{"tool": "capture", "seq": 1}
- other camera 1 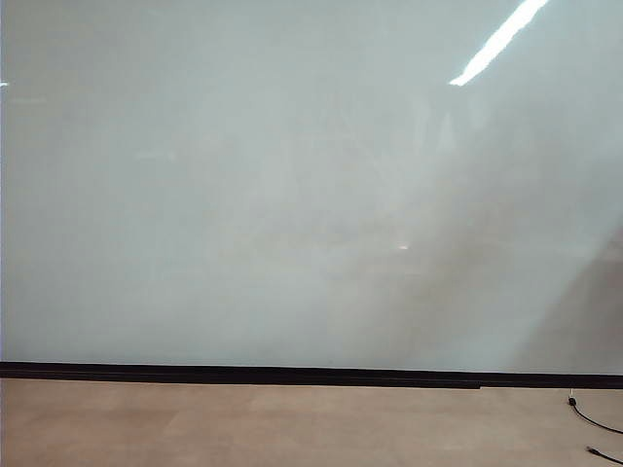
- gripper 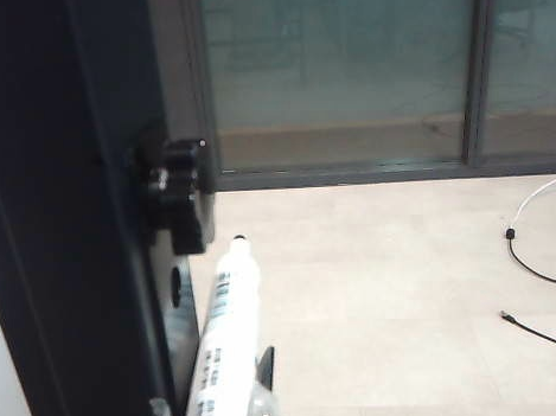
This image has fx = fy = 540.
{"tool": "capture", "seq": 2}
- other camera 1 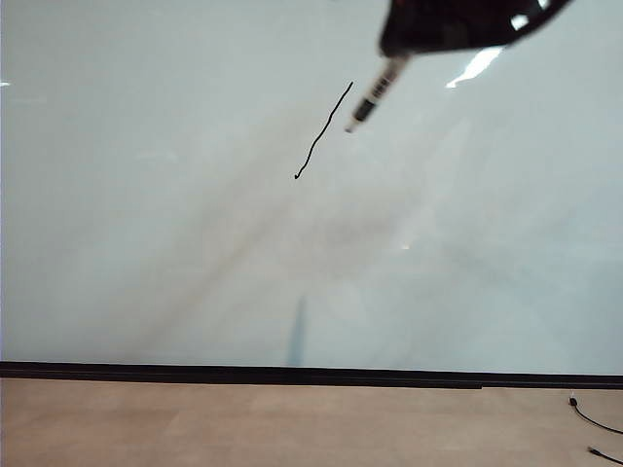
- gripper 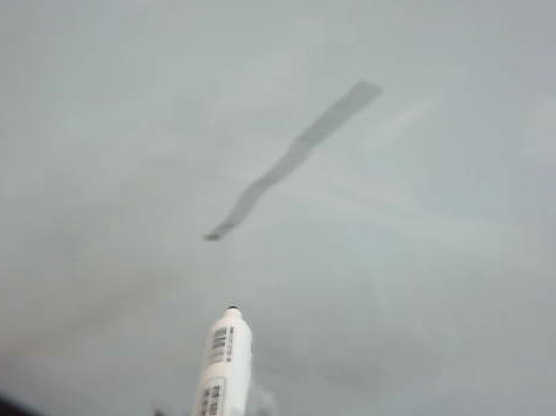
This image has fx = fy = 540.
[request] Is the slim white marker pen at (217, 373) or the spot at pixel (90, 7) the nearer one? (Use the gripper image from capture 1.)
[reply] the spot at pixel (90, 7)
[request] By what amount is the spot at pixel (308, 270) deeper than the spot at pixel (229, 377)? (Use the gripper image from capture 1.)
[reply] 156.6cm
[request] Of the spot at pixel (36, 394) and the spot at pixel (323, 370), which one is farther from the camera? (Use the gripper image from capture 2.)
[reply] the spot at pixel (36, 394)
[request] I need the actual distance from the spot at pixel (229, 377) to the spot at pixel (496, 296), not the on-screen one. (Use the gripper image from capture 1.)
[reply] 155.0cm
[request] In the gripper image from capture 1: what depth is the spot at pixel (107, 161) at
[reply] 8.4cm
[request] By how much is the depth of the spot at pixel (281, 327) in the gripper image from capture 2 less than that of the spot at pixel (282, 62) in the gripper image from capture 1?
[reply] 167.2cm
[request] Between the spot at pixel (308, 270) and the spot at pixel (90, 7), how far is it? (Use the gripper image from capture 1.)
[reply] 162.5cm
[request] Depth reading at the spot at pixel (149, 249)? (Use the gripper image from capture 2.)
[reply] 33.5cm
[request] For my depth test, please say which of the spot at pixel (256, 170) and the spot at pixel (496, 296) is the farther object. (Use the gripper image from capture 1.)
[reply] the spot at pixel (256, 170)
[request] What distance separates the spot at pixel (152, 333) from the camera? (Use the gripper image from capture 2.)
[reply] 35.4cm
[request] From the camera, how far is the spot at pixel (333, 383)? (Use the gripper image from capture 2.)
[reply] 31.3cm
